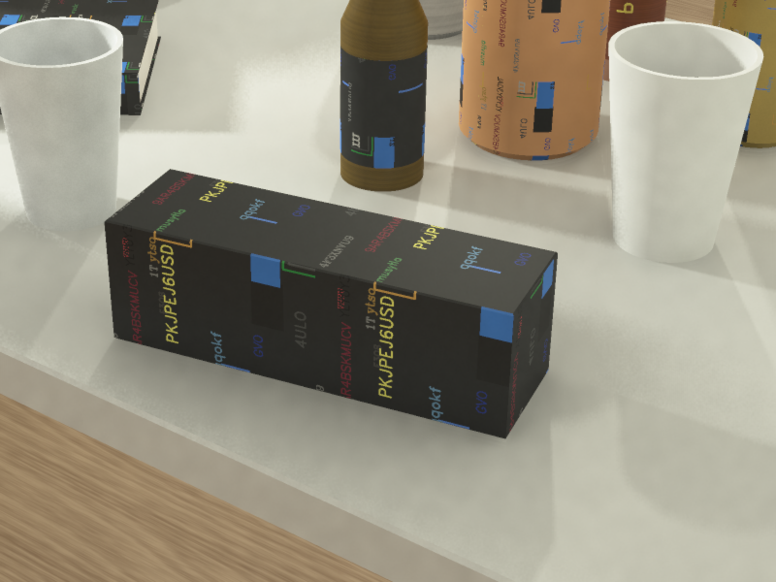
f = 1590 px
Prompt: Is the gap between the camera and the box at 334,299 smaller than 120 cm? Yes or no?
Response: yes

Prompt: Let me know the depth of the cup at 63,117. (in cm)
Response: 82.8

Prompt: Give me the range from the camera to the spot at pixel 435,79. (in cm)
Response: 105.9

